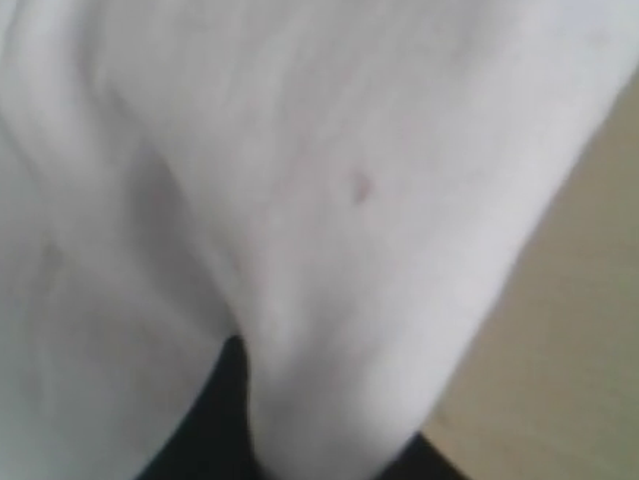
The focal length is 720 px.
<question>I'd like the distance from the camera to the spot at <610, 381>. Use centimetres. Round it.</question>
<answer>I'd say 15 centimetres.</answer>
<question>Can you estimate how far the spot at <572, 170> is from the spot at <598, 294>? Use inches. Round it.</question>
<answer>~1 inch</answer>
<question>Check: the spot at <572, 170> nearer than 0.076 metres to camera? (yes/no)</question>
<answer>no</answer>
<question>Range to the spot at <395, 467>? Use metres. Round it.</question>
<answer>Estimated at 0.09 metres.</answer>
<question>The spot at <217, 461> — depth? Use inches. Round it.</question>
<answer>About 3 inches.</answer>
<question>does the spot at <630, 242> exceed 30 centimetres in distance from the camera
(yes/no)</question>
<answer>no</answer>
